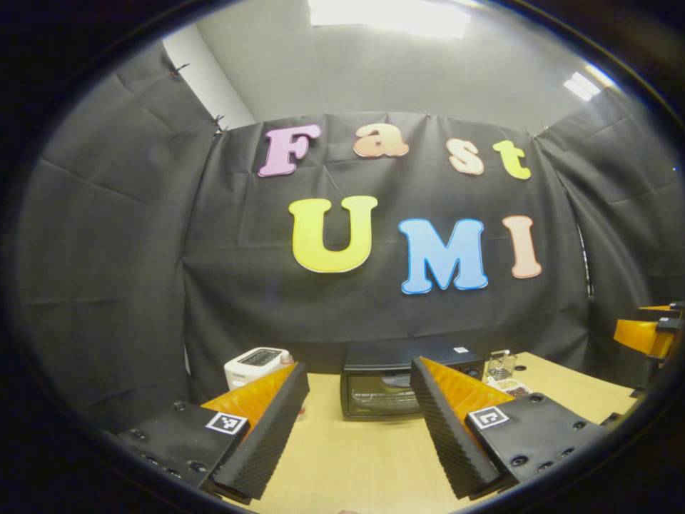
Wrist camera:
In terms of distance to the camera, between the spot at (497,323) and the spot at (449,121) the larger belongs to the spot at (449,121).
The Euclidean distance from the spot at (449,121) to the spot at (284,211) measures 114.8 centimetres.
From where the picture was taken, the spot at (509,145) is about 95.4 centimetres away.
The photo places the spot at (284,211) at a depth of 93.4 centimetres.
The distance from the camera to the spot at (279,122) is 113.9 centimetres.
The spot at (279,354) lies at roughly 64.5 centimetres from the camera.
The distance of the spot at (497,323) from the spot at (511,188) is about 75.4 centimetres.
The spot at (511,188) has a depth from the camera of 87.6 centimetres.
